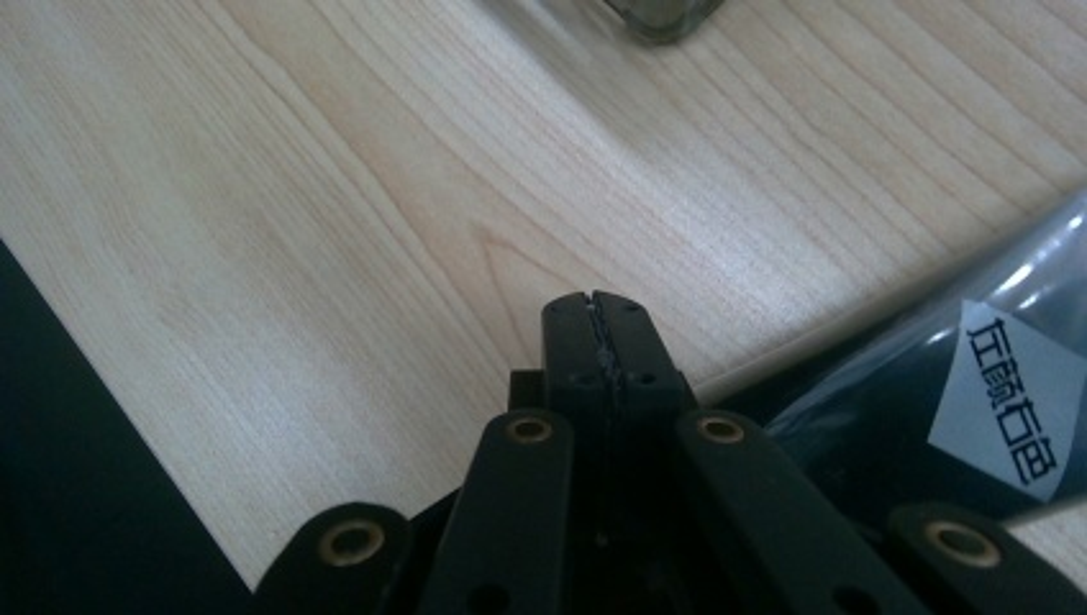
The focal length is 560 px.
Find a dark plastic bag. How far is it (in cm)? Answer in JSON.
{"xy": [975, 385], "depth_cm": 10.3}
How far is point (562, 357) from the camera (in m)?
0.084
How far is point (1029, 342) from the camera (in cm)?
9.5
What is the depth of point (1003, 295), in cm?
10.6
